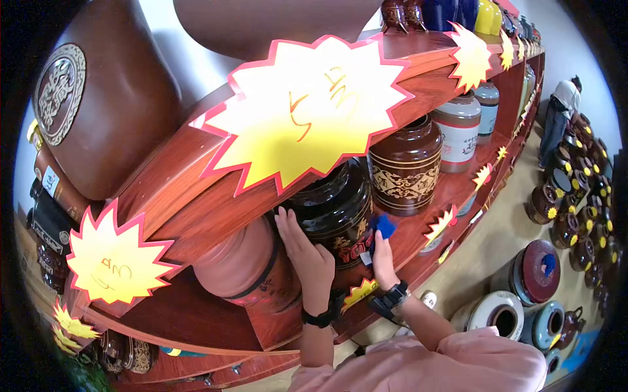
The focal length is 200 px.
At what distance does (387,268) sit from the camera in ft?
1.257

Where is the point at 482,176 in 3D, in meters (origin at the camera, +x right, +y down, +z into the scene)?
(0.536, -0.079, 0.509)

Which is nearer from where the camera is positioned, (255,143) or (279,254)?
(255,143)

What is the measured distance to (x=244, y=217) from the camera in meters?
0.142

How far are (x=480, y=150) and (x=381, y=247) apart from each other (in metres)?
0.680

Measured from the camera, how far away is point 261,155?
111 millimetres

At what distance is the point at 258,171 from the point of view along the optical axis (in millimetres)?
118

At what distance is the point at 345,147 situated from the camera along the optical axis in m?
0.145

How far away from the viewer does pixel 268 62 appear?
8.8 centimetres

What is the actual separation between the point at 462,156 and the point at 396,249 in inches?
13.87

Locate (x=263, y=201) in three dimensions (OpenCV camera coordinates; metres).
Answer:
(-0.042, 0.001, 0.143)

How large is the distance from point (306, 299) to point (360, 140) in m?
0.301

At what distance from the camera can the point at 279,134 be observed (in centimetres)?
10.9

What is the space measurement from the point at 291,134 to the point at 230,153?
37 mm

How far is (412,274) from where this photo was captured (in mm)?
916

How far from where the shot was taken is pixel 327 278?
32.6 cm

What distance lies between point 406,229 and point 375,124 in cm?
42.1

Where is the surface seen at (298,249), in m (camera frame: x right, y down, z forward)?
(-0.037, 0.081, 0.322)

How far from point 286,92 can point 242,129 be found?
3.1 centimetres
